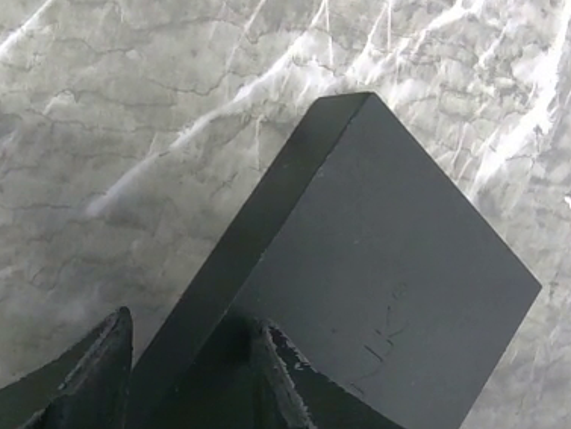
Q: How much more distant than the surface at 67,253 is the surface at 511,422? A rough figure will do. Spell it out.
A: Four inches
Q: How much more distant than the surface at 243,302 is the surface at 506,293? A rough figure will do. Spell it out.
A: Two inches
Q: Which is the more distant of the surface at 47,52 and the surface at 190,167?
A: The surface at 190,167
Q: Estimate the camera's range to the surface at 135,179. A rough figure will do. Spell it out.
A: Six inches
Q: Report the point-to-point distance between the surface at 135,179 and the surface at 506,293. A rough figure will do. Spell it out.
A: Five inches
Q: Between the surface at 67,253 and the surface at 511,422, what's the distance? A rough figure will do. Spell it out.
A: Eight inches
